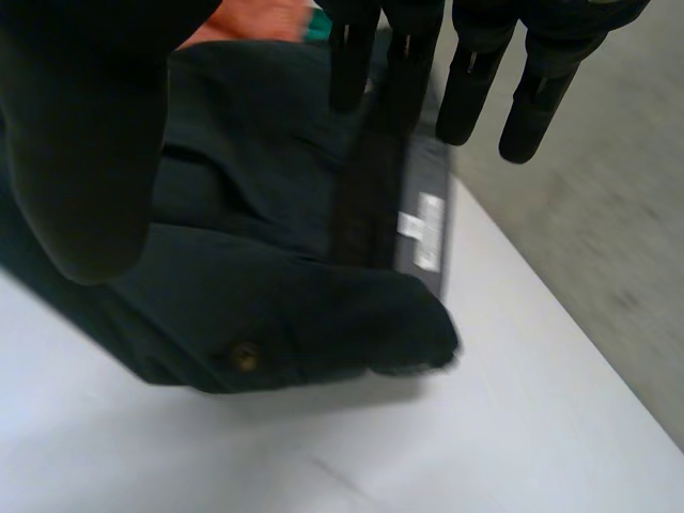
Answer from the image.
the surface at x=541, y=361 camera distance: 18.4 inches
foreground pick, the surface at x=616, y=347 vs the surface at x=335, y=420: the surface at x=335, y=420
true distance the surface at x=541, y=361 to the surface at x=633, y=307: 8.1 inches
